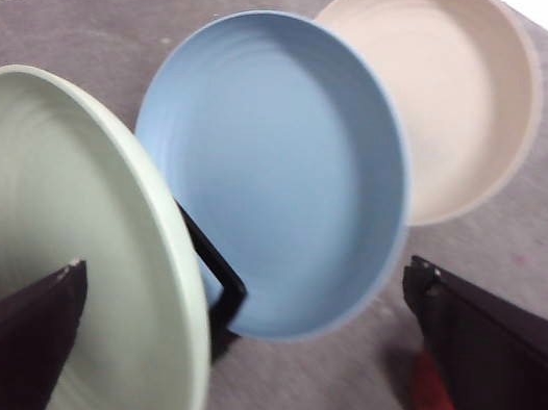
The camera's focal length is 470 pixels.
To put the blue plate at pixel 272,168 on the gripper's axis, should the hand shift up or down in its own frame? Down
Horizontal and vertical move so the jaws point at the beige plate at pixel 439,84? Right 157 millimeters, then up 8 millimeters
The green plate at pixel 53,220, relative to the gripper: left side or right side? Left
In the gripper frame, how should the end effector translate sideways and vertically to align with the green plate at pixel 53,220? Left 103 millimeters, then down 37 millimeters
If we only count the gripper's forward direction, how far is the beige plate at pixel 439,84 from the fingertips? 278 millimeters
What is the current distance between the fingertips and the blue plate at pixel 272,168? 185 millimeters
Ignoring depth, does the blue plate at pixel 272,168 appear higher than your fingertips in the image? Yes
